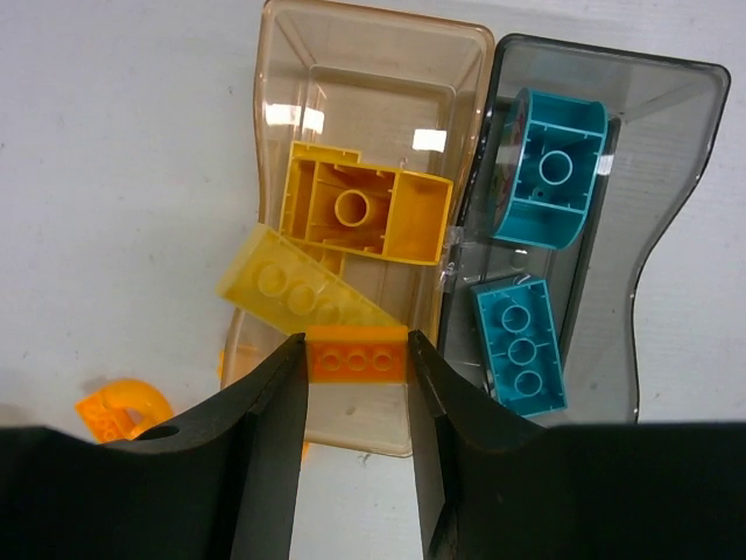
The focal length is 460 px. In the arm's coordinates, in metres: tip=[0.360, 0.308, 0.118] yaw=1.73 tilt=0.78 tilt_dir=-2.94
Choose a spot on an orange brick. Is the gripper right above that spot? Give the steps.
Orange brick: pixel (356, 362)
Going straight down, the gripper lands at: (359, 342)
Offset right in the picture ~ 0.000 m
Offset up in the picture ~ -0.004 m
Picture right, in the arm's axes = (cos(yaw), sin(yaw)) = (cos(1.73), sin(1.73)) = (-0.159, 0.987)
Picture up, in the arm's axes = (-sin(yaw), cos(yaw)) = (-0.987, -0.159)
Move = offset right * picture right + offset up * picture up = 0.000 * (-0.159, 0.987) + (-0.004) * (-0.987, -0.159) = (0.004, 0.001) m
Goal = tip + move = (0.360, 0.308) + (0.004, 0.001) = (0.364, 0.309) m
Length of the move = sqrt(0.004**2 + 0.001**2) = 0.004 m
Lined up (within 0.02 m)? 0.004 < 0.02, so yes
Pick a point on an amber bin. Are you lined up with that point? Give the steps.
Amber bin: pixel (350, 47)
Going straight down, the gripper lands at: (359, 342)
Offset right in the picture ~ -0.005 m
Offset up in the picture ~ 0.113 m
Picture right, in the arm's axes = (cos(yaw), sin(yaw)) = (cos(1.73), sin(1.73)) = (-0.159, 0.987)
Picture up, in the arm's axes = (-sin(yaw), cos(yaw)) = (-0.987, -0.159)
Move = offset right * picture right + offset up * picture up = -0.005 * (-0.159, 0.987) + 0.113 * (-0.987, -0.159) = (-0.111, -0.023) m
Goal = tip + move = (0.360, 0.308) + (-0.111, -0.023) = (0.249, 0.285) m
Length of the move = sqrt((-0.111)**2 + (-0.023)**2) = 0.113 m
Lined up (within 0.02 m)? 0.113 >= 0.02, so no
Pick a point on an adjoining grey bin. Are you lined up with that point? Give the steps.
Adjoining grey bin: pixel (670, 175)
Going straight down, the gripper lands at: (359, 342)
Offset right in the picture ~ 0.145 m
Offset up in the picture ~ 0.062 m
Picture right, in the arm's axes = (cos(yaw), sin(yaw)) = (cos(1.73), sin(1.73)) = (-0.159, 0.987)
Picture up, in the arm's axes = (-sin(yaw), cos(yaw)) = (-0.987, -0.159)
Move = offset right * picture right + offset up * picture up = 0.145 * (-0.159, 0.987) + 0.062 * (-0.987, -0.159) = (-0.084, 0.133) m
Goal = tip + move = (0.360, 0.308) + (-0.084, 0.133) = (0.276, 0.441) m
Length of the move = sqrt((-0.084)**2 + 0.133**2) = 0.157 m
Lined up (within 0.02 m)? 0.157 >= 0.02, so no
